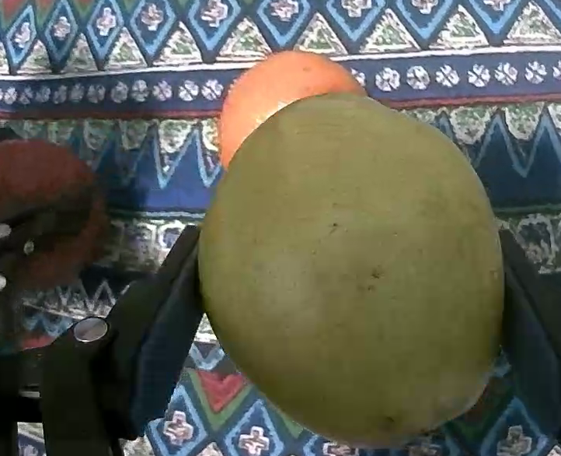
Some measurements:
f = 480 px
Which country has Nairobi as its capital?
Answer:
Nairobi is the capital of Kenya.
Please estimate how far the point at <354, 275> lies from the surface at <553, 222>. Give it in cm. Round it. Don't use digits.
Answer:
Fourteen centimetres
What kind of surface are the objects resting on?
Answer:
A blue patterned cloth
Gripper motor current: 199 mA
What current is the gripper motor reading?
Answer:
The gripper motor current reads 199 mA.
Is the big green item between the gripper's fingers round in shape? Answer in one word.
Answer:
Yes
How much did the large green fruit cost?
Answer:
Can't tell from the photo
